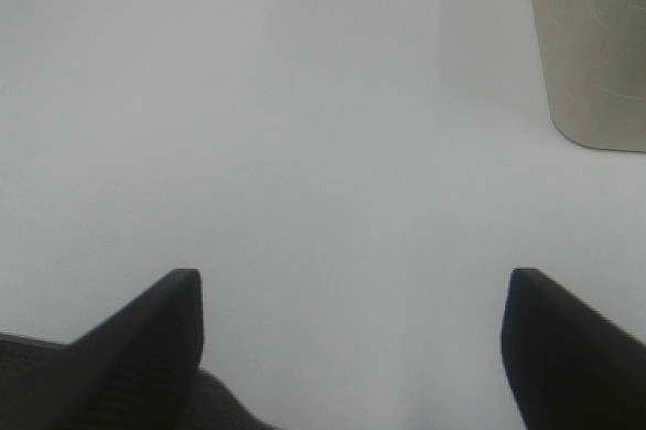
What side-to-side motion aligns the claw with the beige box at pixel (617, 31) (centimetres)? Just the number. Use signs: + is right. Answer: 16
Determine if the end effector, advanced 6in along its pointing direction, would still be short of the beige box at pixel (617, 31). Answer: Yes.
